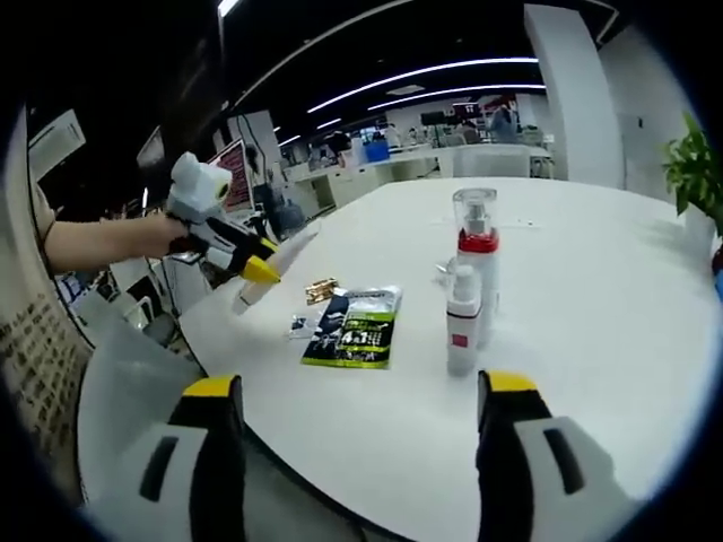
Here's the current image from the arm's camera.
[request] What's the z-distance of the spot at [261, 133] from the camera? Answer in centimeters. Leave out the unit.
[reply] 400.1
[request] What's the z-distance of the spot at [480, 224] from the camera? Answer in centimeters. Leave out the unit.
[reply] 18.1
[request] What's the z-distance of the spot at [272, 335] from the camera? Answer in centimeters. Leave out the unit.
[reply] 35.1
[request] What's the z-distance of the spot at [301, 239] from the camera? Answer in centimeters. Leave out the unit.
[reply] 28.6
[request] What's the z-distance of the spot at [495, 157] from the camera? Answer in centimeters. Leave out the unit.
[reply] 95.0
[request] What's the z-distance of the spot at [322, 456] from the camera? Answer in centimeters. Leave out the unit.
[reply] 16.9
